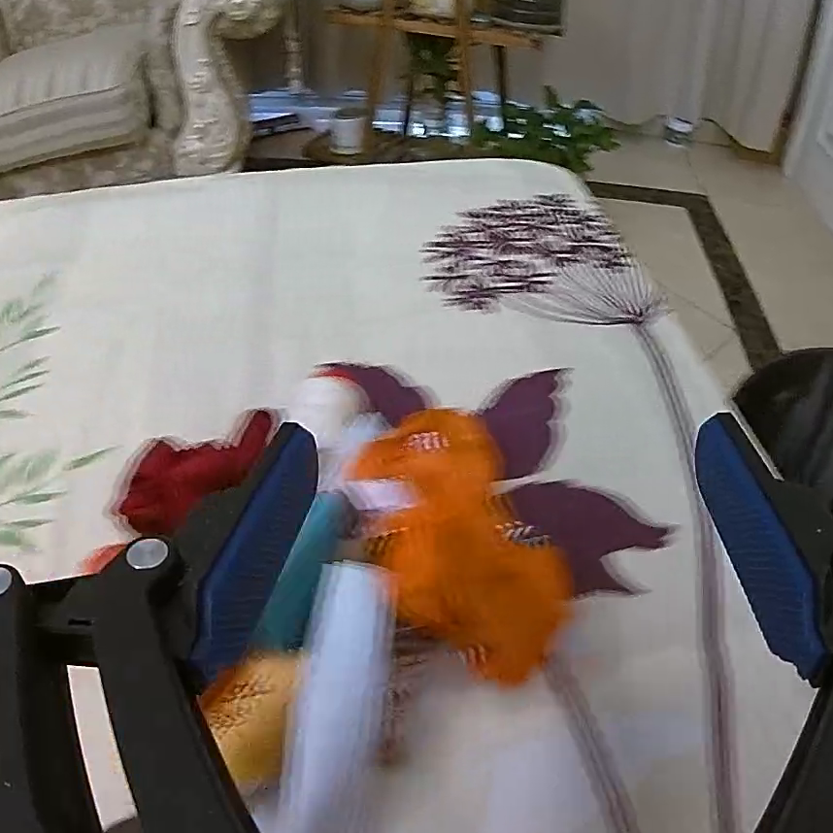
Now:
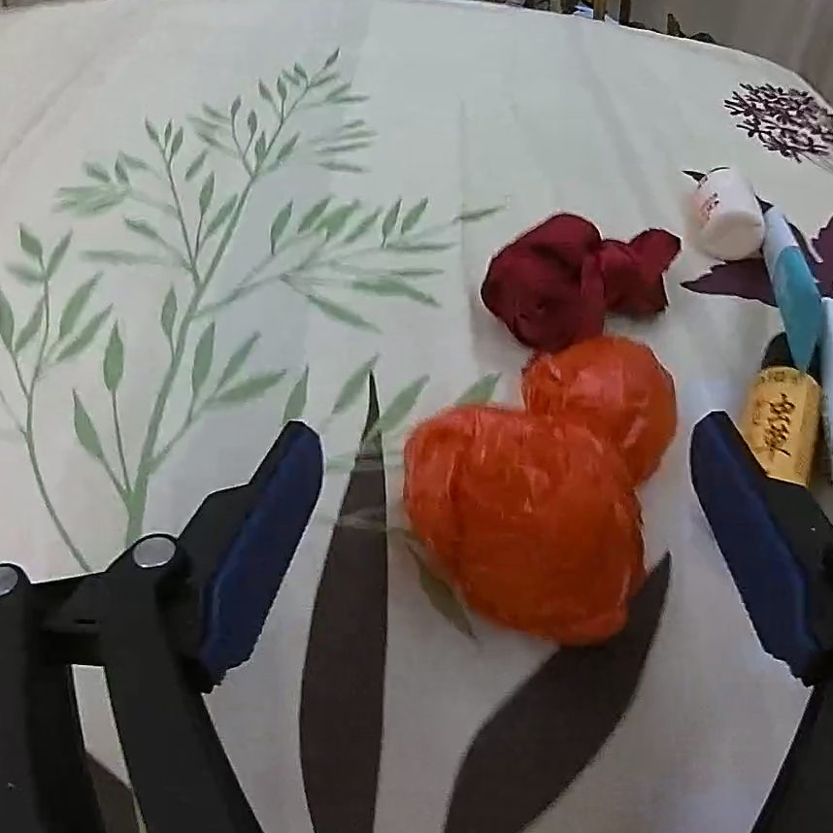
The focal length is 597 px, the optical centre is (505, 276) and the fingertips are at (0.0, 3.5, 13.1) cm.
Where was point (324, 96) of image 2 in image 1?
[22, 332]
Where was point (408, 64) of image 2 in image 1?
[104, 279]
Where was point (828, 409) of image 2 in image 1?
[297, 697]
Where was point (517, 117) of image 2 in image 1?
[167, 332]
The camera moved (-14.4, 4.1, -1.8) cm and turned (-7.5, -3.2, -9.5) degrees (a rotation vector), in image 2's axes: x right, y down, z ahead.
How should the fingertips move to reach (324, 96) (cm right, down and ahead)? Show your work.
Same point in image 1: (22, 332)
Lens distortion: too large to triangulate
Estimated depth ≈ 25.0 cm
Right of the camera ≈ -8.1 cm
Down from the camera ≈ -8.1 cm
From the fingertips = (right, down, depth) - fingertips = (-8.1, -8.1, 25.0) - (0.0, 3.5, 13.1) = (-8.1, -11.6, 11.9) cm
Is that point where the fingertips would close? no
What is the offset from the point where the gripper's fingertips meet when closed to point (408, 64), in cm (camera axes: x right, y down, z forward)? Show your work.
Same point in image 1: (104, 279)
Lens distortion: too large to triangulate
Estimated depth ≈ 28.4 cm
Right of the camera ≈ -4.9 cm
Down from the camera ≈ -10.7 cm
From the fingertips = (right, down, depth) - fingertips = (-4.9, -10.7, 28.4) - (0.0, 3.5, 13.1) = (-4.9, -14.2, 15.3) cm
Is that point where the fingertips would close? no
